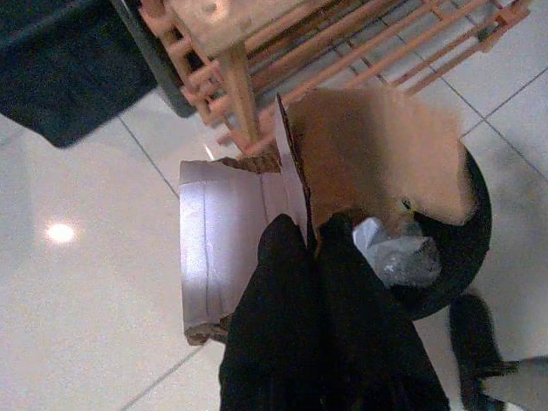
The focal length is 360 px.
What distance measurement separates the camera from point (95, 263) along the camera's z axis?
0.645 meters

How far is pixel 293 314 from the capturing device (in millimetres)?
62

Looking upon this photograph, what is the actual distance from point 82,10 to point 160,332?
0.502 metres

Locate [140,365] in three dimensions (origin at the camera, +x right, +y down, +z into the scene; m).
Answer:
(-0.224, 0.269, 0.598)

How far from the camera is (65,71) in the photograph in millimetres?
559

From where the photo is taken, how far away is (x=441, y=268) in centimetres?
43.9

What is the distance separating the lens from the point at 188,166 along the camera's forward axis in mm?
143

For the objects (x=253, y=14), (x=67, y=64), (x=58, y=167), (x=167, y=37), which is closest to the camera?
(x=253, y=14)

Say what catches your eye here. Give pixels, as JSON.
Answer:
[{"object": "black bin", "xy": [468, 233]}]

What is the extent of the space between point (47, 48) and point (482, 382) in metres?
0.812

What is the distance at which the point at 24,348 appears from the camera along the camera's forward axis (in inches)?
24.28

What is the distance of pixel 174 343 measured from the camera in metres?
0.603

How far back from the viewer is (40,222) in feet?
2.185

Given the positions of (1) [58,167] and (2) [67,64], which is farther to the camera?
(1) [58,167]

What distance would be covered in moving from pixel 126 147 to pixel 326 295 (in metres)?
0.706

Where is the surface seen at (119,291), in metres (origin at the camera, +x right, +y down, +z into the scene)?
(-0.274, 0.151, 0.631)

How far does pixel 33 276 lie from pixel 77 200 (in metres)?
0.153

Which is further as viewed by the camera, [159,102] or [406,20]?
[159,102]
